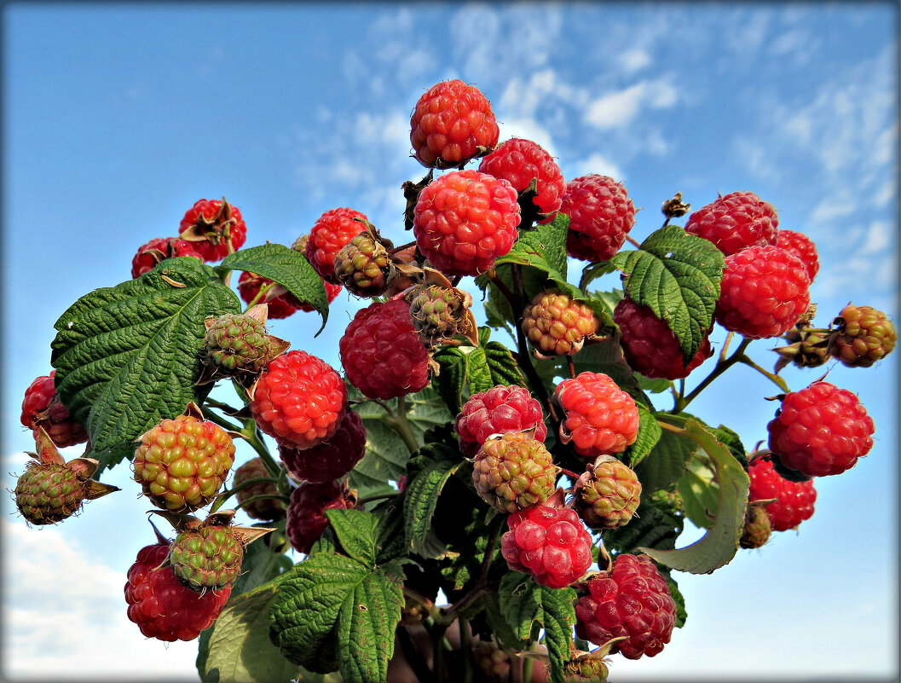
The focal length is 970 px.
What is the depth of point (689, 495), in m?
0.25
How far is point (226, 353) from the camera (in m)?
0.18
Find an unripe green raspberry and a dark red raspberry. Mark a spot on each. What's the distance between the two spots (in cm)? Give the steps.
Unripe green raspberry: at (514, 472), depth ≈ 16.7 cm
Dark red raspberry: at (821, 430), depth ≈ 20.0 cm
Gap in the image plane ≈ 6.6 cm
Depth gap = 20.0 − 16.7 = 3.3 cm
Straight-line distance = √(gap in the image plane² + depth gap²) = √(6.6² + 3.3²) = 7.4 cm
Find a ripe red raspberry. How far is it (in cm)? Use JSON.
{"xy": [465, 222], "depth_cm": 17.7}
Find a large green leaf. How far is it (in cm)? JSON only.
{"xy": [137, 352], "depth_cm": 19.1}
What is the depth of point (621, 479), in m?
0.17
